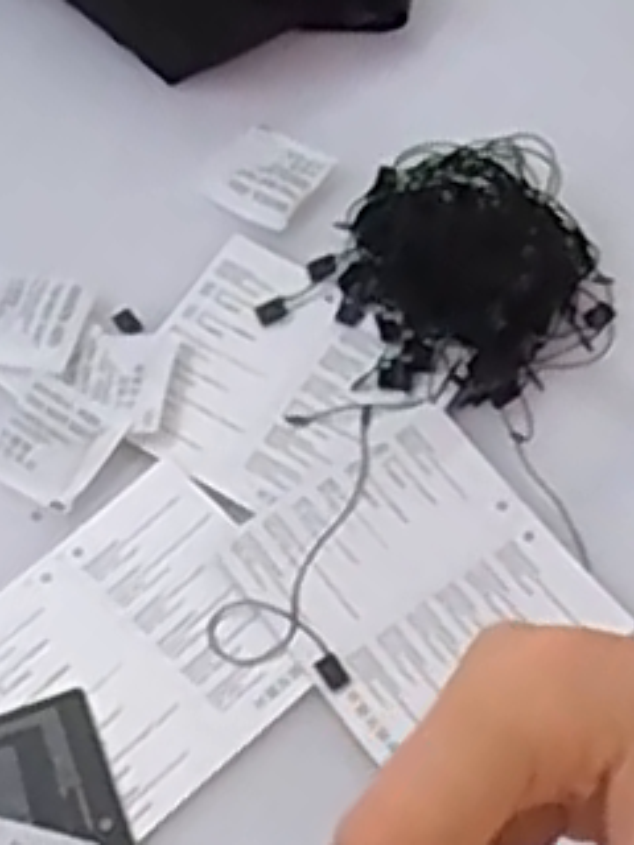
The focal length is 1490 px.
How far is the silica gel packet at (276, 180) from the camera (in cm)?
53.9
